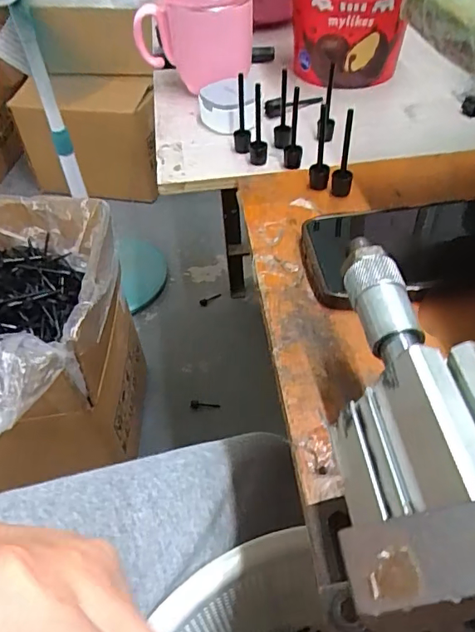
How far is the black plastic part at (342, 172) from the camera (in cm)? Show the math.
Edges: (347, 109), (344, 197)
Actual size ≈ 6.3 cm
Size in the image = √((347 - 344)² + (197 - 109)²) = 88 px
Focal length ≈ 500 px
Distance from the camera = focal length · actual size / size in the image = 500 · 6.3 / 88 = 35.8 cm
